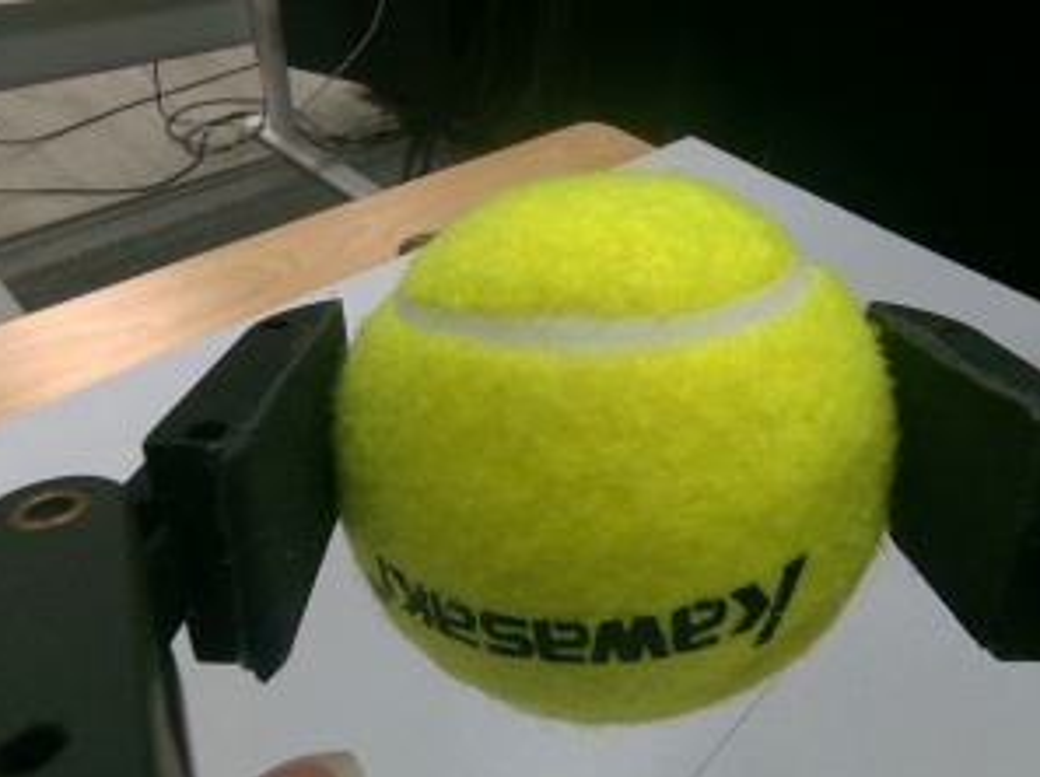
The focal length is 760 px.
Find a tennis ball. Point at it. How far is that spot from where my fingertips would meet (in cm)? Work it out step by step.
Where the fingertips would meet: pixel (586, 387), depth ≈ 10.8 cm
Tennis ball: pixel (618, 407), depth ≈ 7.8 cm
Forward = object depth − fingertip depth = 7.8 − 10.8 = -3.0 cm
Right of the fingertips ≈ 0.2 cm
Down from the fingertips ≈ 0.3 cm
Straight-line distance = √(forward² + right² + down²) = √((-3.0)² + 0.2² + 0.3²) = 3.0 cm
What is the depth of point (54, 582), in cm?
6.4
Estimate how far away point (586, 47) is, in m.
1.434
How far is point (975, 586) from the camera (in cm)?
8.7
